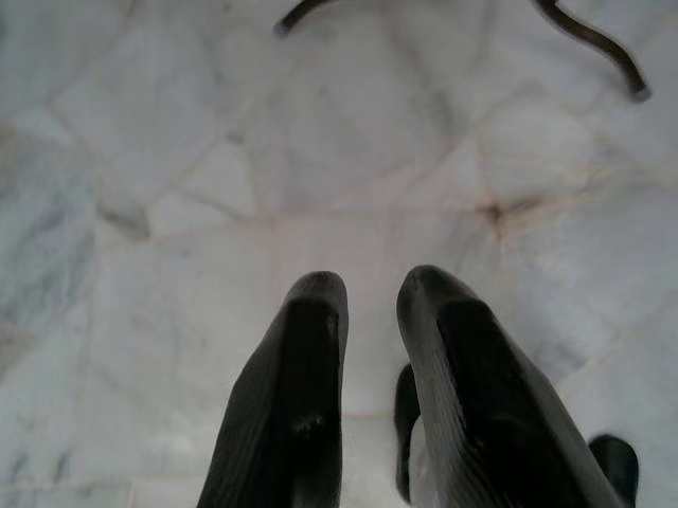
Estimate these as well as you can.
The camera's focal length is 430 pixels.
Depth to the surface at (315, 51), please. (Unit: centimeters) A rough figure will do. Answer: 82 centimeters
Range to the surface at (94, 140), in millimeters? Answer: 811 millimeters
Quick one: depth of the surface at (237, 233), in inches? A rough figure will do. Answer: 28 inches
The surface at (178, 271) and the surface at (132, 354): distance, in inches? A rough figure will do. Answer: 6 inches
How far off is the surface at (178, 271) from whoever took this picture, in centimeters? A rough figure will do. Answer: 71 centimeters
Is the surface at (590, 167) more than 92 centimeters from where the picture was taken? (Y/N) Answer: N
